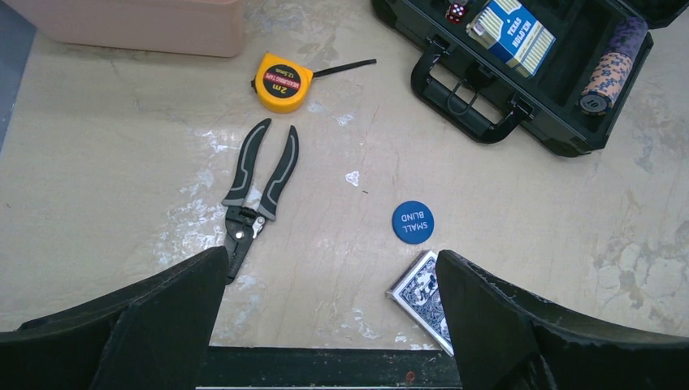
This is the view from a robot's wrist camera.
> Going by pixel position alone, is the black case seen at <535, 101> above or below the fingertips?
Above
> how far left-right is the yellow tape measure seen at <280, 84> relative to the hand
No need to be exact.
7 centimeters left
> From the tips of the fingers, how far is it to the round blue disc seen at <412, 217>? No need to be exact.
26 centimeters
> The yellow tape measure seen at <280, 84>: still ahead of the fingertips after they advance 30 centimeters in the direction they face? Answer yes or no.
No
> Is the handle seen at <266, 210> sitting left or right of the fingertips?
Left
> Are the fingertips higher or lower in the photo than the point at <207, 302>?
Higher
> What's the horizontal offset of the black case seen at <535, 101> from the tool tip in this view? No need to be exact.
22 centimeters right
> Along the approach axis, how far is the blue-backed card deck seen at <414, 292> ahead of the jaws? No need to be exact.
9 centimeters
